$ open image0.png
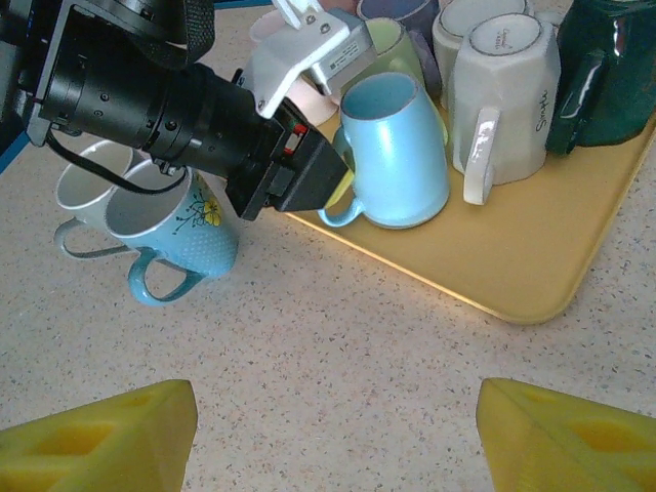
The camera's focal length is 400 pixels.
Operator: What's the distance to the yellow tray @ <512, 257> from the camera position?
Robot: About 0.308 metres.
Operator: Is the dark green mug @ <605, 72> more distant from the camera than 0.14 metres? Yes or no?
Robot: Yes.
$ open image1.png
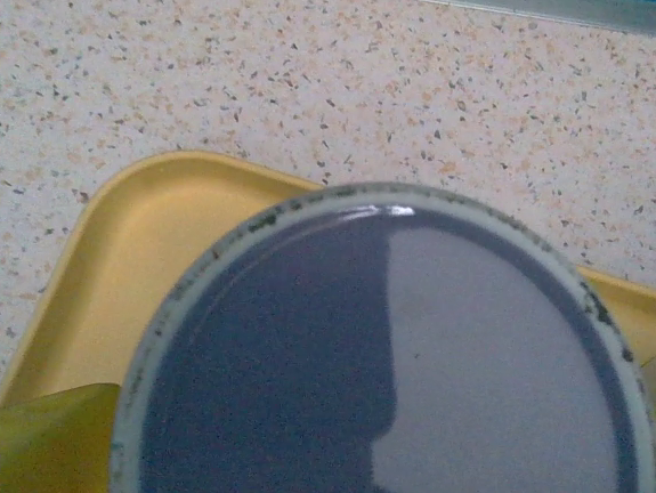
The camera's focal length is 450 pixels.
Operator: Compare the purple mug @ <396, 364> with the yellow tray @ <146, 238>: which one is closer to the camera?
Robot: The nearer one is the purple mug.
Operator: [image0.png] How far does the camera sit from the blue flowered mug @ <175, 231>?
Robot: 0.306 metres from the camera.
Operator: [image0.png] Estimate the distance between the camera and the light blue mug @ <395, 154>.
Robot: Maybe 0.283 metres.
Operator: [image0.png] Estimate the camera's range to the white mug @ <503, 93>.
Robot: Looks like 0.276 metres.
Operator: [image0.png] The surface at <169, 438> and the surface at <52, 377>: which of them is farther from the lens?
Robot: It would be the surface at <52, 377>.
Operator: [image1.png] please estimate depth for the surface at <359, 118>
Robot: Its depth is about 0.170 metres.
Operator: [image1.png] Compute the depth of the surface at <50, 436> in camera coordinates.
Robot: Looks like 0.072 metres.
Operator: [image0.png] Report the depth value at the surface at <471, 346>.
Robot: That's 0.287 metres.
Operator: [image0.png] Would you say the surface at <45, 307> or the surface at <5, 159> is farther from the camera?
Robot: The surface at <5, 159>, by depth.
